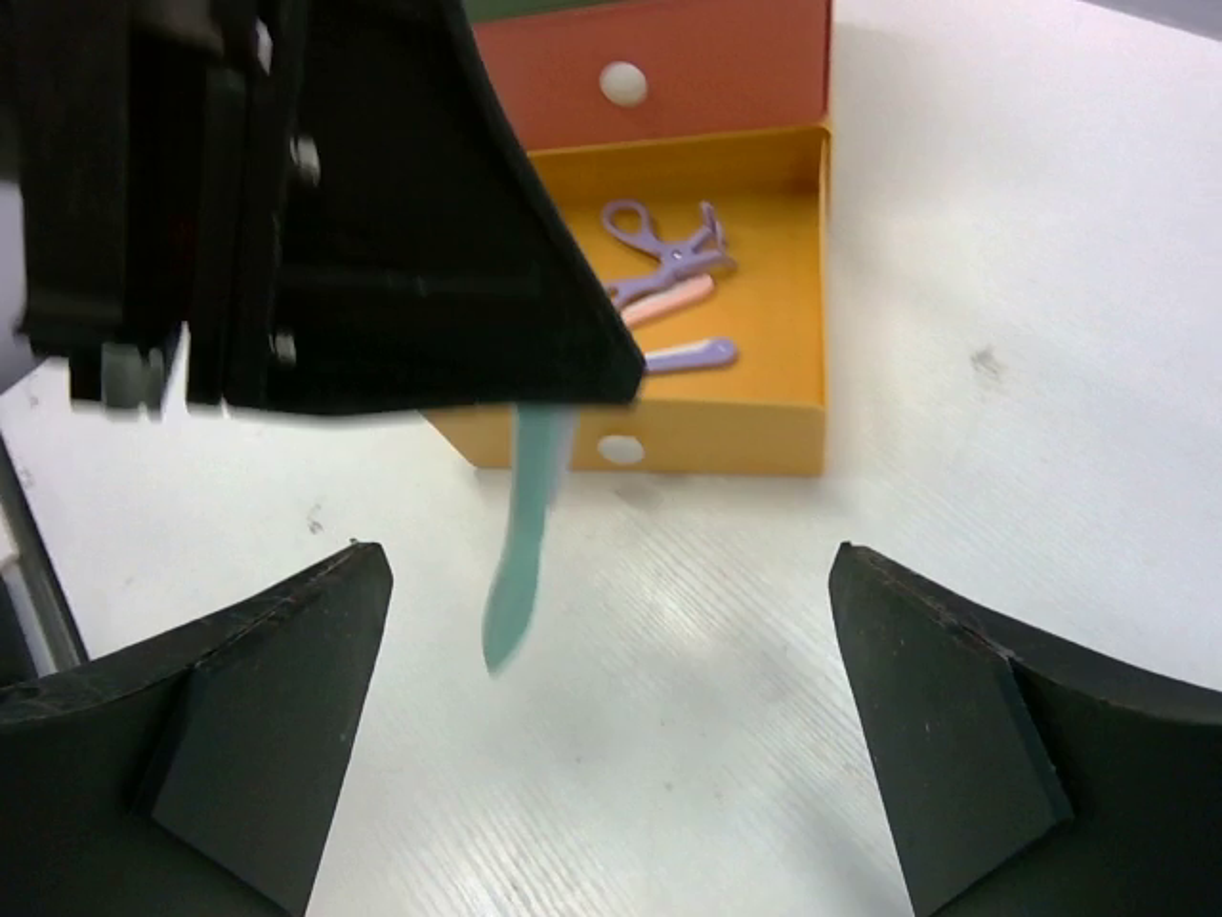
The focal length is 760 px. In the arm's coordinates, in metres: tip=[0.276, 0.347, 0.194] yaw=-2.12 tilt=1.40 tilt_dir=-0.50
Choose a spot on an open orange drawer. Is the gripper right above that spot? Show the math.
Open orange drawer: pixel (764, 436)
Spot straight below the gripper: (718, 739)
Error right in the image ≈ 0.033 m
Error up in the image ≈ 0.116 m
Image right, in the arm's axes = (cos(yaw), sin(yaw)) = (cos(-2.12), sin(-2.12)) = (-0.522, -0.853)
Image up, in the arm's axes = (-sin(yaw), cos(yaw)) = (0.853, -0.522)
Move = error right × image right + error up × image up = 0.033 × (-0.522, -0.853) + 0.116 × (0.853, -0.522) = (0.082, -0.089) m
New position = tip + move = (0.276, 0.347) + (0.082, -0.089) = (0.358, 0.258) m
Distance to move = √(0.082² + (-0.089)²) = 0.121 m
Lined up (within 0.02 m)? 0.121 ≥ 0.02, so no
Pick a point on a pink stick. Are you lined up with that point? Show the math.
Pink stick: pixel (659, 300)
Spot straight below the gripper: (718, 739)
Error right in the image ≈ -0.015 m
Error up in the image ≈ 0.229 m
Image right, in the arm's axes = (cos(yaw), sin(yaw)) = (cos(-2.12), sin(-2.12)) = (-0.522, -0.853)
Image up, in the arm's axes = (-sin(yaw), cos(yaw)) = (0.853, -0.522)
Move = error right × image right + error up × image up = -0.015 × (-0.522, -0.853) + 0.229 × (0.853, -0.522) = (0.203, -0.107) m
New position = tip + move = (0.276, 0.347) + (0.203, -0.107) = (0.479, 0.240) m
Distance to move = √(0.203² + (-0.107)²) = 0.229 m
Lined up (within 0.02 m)? 0.229 ≥ 0.02, so no
